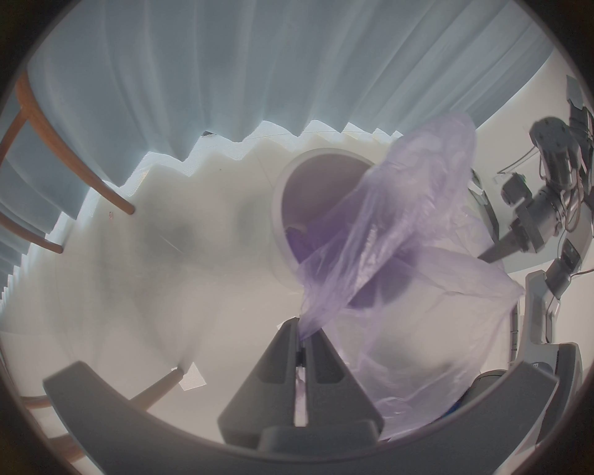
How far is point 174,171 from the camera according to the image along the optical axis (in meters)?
0.374

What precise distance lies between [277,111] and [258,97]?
0.335 feet

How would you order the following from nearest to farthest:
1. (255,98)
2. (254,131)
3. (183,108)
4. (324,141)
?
(183,108) < (255,98) < (254,131) < (324,141)

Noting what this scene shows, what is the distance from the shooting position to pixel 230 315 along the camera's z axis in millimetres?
318

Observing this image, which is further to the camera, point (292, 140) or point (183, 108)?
point (292, 140)

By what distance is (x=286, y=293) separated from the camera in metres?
0.366

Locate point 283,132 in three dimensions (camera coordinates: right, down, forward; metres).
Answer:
(-0.046, -0.397, 0.533)

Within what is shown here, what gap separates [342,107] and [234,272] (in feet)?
2.161

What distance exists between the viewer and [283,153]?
1.628ft

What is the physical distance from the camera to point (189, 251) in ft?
1.083

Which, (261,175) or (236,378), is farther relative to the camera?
(261,175)

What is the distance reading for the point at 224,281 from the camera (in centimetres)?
33.6

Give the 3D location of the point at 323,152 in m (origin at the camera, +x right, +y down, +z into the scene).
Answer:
(0.038, -0.117, 0.202)

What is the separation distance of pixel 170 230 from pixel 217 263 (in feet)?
0.489

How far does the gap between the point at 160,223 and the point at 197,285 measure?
0.187 m

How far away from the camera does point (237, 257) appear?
359 mm

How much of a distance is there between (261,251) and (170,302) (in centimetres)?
24.6

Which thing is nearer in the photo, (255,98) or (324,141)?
(255,98)

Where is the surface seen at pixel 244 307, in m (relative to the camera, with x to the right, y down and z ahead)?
(-0.114, 0.156, 0.332)

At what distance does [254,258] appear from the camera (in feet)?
1.212

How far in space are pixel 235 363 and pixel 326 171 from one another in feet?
1.393

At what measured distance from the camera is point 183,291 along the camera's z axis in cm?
30.2

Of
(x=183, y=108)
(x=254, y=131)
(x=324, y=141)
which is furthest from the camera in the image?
(x=324, y=141)
